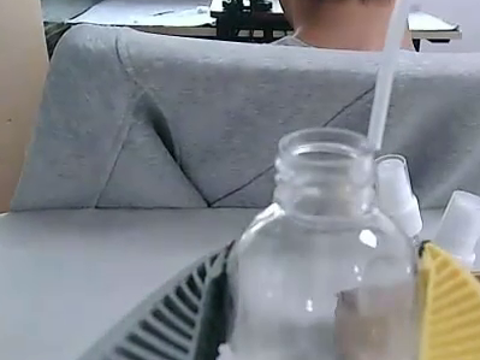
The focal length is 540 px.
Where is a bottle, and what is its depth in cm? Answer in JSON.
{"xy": [324, 269], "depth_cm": 12.6}
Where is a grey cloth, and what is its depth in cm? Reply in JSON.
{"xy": [155, 119], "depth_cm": 39.6}
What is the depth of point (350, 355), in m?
0.126
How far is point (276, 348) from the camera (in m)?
0.128
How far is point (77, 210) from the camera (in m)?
0.514
